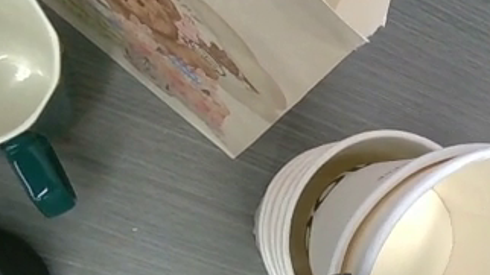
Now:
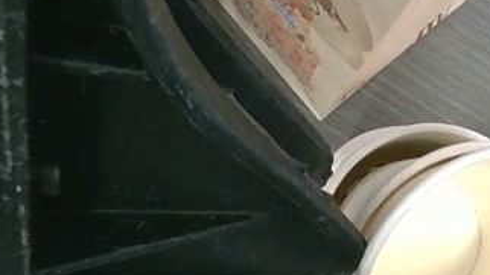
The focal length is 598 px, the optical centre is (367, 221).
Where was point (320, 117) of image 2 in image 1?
[233, 156]
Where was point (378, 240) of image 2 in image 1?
moved
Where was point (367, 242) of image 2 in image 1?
moved
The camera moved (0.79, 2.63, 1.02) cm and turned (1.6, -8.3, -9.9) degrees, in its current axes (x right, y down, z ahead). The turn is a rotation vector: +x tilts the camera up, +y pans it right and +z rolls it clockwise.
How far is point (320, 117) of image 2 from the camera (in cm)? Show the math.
Match in image 1: (233, 156)
Lens distortion: small
With the camera's turn undone = (233, 156) rotated by (-1.6, 8.3, 9.9) degrees = (333, 160)
Shift in y = 160 − 117 = 43 px
Pixels from centre = 160 − 221 = -61 px
Depth = (focal length × move down − pixels from centre × move ahead) / shift = (598 × 2.63 − (-61) × 1.02) / 43 = (1572.74 − (-62.22)) / 43 = 1634.96 / 43 = 38.0 cm
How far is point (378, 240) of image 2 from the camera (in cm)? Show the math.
Match in image 1: it moved, so can't triangulate
Depth by eye ≈ 13.9 cm
